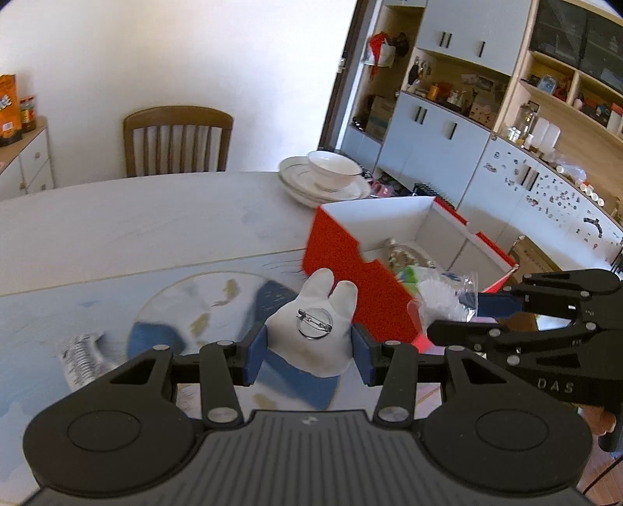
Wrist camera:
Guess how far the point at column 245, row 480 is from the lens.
4 cm
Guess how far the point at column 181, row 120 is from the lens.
98 cm
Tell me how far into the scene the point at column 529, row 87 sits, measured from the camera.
133 cm
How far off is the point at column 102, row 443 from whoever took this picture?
4 cm
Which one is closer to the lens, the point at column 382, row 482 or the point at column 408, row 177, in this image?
the point at column 382, row 482
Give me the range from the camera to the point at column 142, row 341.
28 cm
